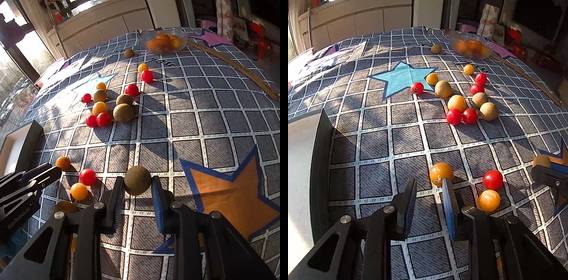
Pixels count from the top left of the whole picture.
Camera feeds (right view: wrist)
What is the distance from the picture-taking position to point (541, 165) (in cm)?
12.2

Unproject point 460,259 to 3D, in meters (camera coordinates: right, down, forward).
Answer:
(0.029, 0.109, 0.094)

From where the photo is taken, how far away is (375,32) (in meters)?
1.085

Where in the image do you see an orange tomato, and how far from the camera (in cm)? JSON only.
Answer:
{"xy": [441, 173], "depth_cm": 12.7}

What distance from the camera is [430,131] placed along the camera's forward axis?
0.565 feet

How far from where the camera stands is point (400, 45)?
0.350m

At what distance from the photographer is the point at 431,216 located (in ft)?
0.387

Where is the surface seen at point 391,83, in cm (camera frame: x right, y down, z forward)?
(-6.2, -9.8, 22.8)

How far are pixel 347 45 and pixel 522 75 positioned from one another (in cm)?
58.4

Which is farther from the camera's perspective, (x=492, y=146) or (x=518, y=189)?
(x=492, y=146)

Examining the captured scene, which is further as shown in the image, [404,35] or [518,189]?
[404,35]

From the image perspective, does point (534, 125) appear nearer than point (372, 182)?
No

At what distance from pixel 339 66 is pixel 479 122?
314 mm

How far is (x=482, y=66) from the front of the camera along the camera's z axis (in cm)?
29.5

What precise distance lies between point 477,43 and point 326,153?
0.379 m

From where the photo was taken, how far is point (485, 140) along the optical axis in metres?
0.169

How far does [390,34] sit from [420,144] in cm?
46.5

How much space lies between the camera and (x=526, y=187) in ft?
0.446
